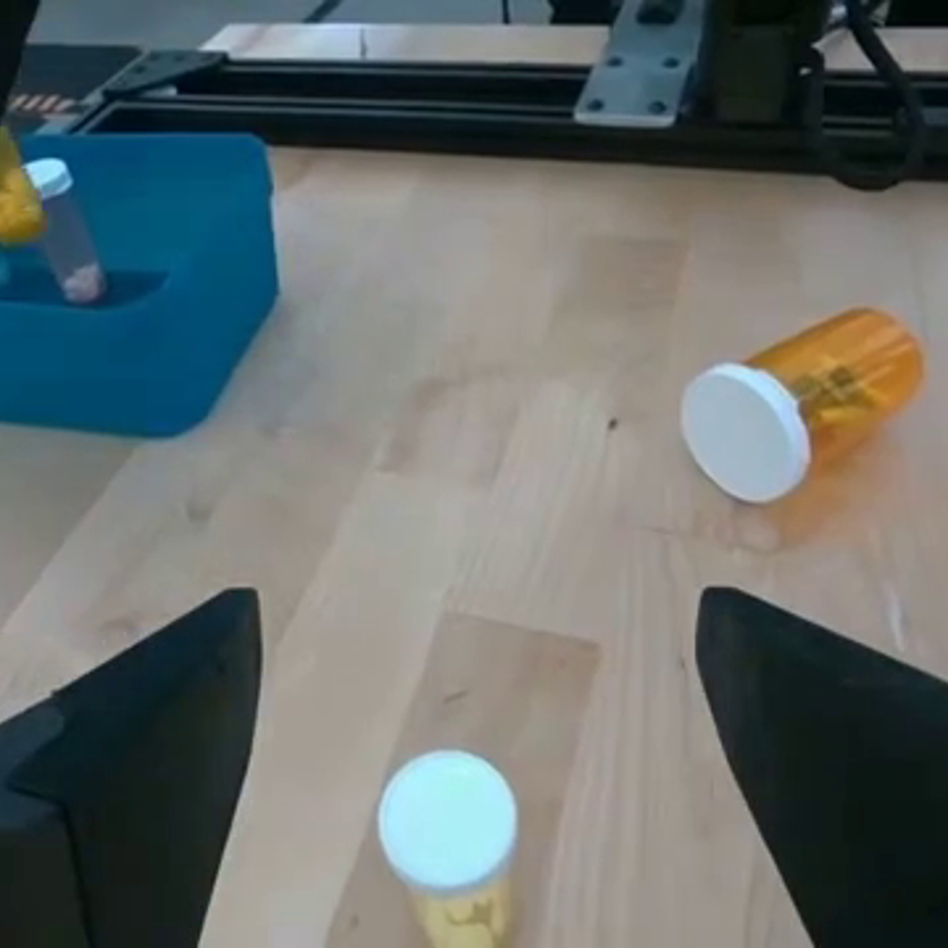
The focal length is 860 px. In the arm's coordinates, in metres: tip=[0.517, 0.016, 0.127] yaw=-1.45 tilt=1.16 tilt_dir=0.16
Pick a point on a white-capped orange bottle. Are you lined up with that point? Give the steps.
White-capped orange bottle: at (443, 841)
Where the gripper would land, going straight down: (498, 846)
Gap right in the image ≈ -0.010 m
Gap up in the image ≈ 0.001 m
Image right, in the arm's axes = (cos(yaw), sin(yaw)) = (cos(-1.45), sin(-1.45)) = (0.121, -0.993)
Image up, in the arm's axes = (-sin(yaw), cos(yaw)) = (0.993, 0.121)
Move = gap right × image right + gap up × image up = -0.010 × (0.121, -0.993) + 0.001 × (0.993, 0.121) = (0.000, 0.010) m
Goal = tip + move = (0.517, 0.016) + (0.000, 0.010) = (0.517, 0.026) m
Length of the move = √(0.000² + 0.010²) = 0.010 m
Lined up (within 0.02 m)? 0.010 < 0.02, so yes
